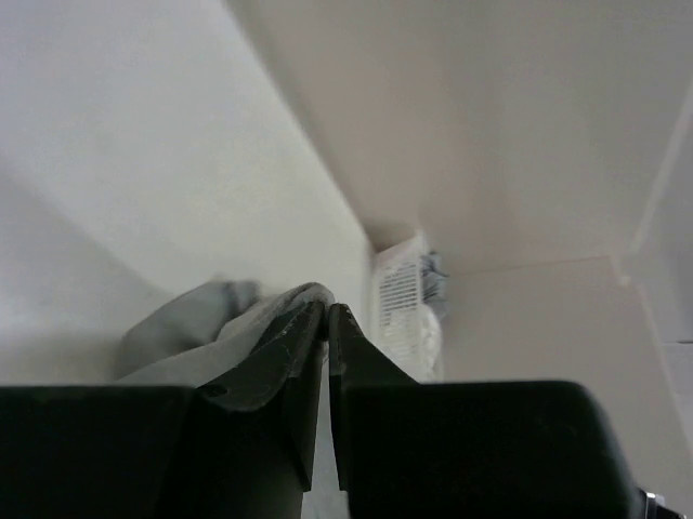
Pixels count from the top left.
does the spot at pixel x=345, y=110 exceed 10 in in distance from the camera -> yes
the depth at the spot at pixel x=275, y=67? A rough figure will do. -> 0.57 m
